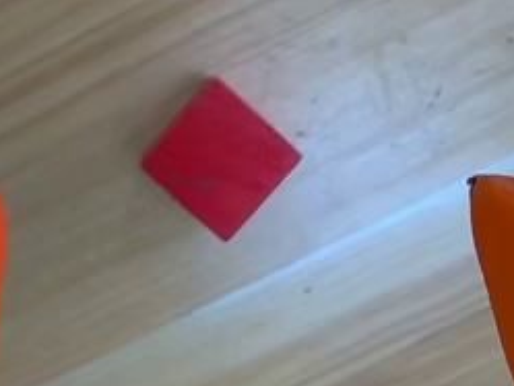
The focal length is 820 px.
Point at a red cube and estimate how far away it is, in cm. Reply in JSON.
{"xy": [221, 159], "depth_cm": 27.1}
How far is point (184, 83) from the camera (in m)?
0.31
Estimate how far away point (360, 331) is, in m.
0.32
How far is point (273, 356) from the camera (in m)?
0.32
